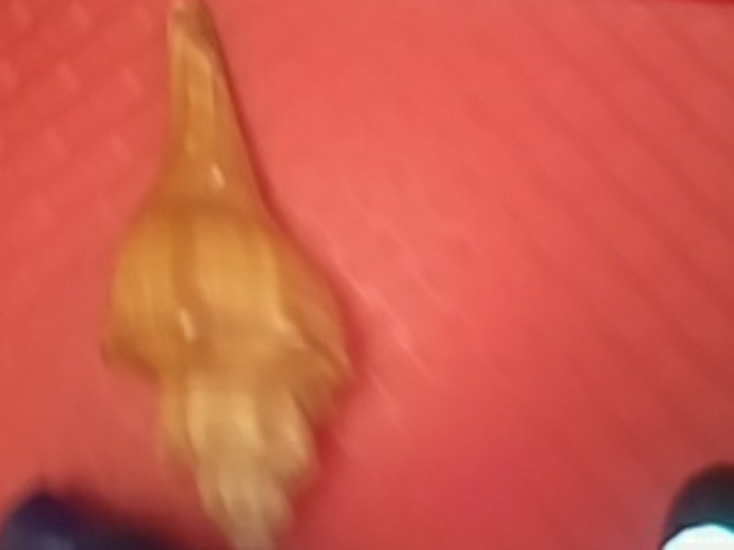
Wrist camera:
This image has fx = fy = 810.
Operator: Tell me which of the spot at pixel (65, 8) and the shell at pixel (222, 303) sits nearer to the lens.
Robot: The shell at pixel (222, 303), it seems.
Operator: I'm checking: the spot at pixel (558, 313) further than 5.7 cm from the camera? Reply YES or NO.
Robot: YES
Operator: Is the spot at pixel (67, 192) more than 8 cm from where the picture was taken? Reply YES or NO.
Robot: YES
